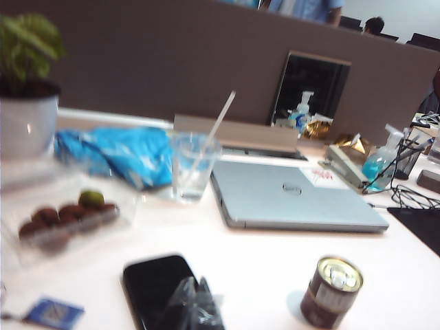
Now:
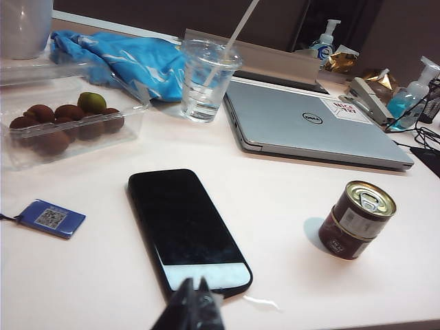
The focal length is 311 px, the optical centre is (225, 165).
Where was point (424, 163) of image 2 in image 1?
[401, 223]
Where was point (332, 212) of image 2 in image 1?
[309, 287]
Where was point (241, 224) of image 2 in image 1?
[227, 304]
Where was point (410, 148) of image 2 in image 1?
[387, 208]
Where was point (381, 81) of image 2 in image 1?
[354, 146]
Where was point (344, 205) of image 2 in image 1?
[317, 281]
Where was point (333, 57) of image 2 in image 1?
[310, 125]
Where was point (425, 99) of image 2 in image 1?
[394, 161]
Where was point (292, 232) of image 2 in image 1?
[275, 308]
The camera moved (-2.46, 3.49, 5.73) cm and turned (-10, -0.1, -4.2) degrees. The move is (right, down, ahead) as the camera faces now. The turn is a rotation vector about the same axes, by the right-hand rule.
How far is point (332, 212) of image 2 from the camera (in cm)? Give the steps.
Same point in image 1: (309, 287)
Lens distortion: small
Corrected for the turn = (309, 287) rotated by (10, 0.1, 4.2) degrees = (298, 233)
Parallax in x = 298 - 332 = -34 px
Pixels from centre = 298 - 225 = 73 px
Depth = (focal length × move right - pixels from centre × move ahead) / parallax = (311 × (-2.46) - 73 × 5.73) / (-34) = (-765.06 - 418.29) / (-34) = -1183.35 / (-34) = 34.8 cm
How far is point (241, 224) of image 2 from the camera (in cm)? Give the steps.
Same point in image 1: (227, 304)
Lens distortion: small
Corrected for the turn = (227, 304) rotated by (10, 0.1, 4.2) degrees = (220, 243)
Parallax in x = 220 - 241 = -21 px
Pixels from centre = 220 - 225 = -5 px
Depth = (focal length × move right - pixels from centre × move ahead) / parallax = (311 × (-2.46) - (-5) × 5.73) / (-21) = (-765.06 - (-28.65)) / (-21) = -736.41 / (-21) = 35.1 cm
